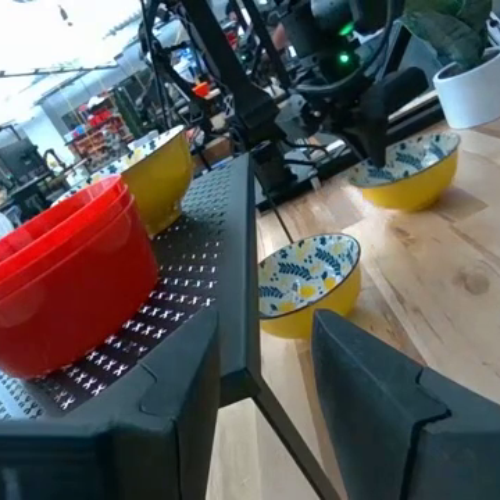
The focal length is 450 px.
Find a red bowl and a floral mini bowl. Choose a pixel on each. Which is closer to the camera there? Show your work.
Red bowl: at (39, 328), depth ≈ 18.5 cm
Floral mini bowl: at (307, 275), depth ≈ 43.2 cm
Depths: 18.5 < 43.2
Answer: red bowl
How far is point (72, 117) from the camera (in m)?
4.48
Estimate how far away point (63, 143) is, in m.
4.45
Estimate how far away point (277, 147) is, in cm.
69.8
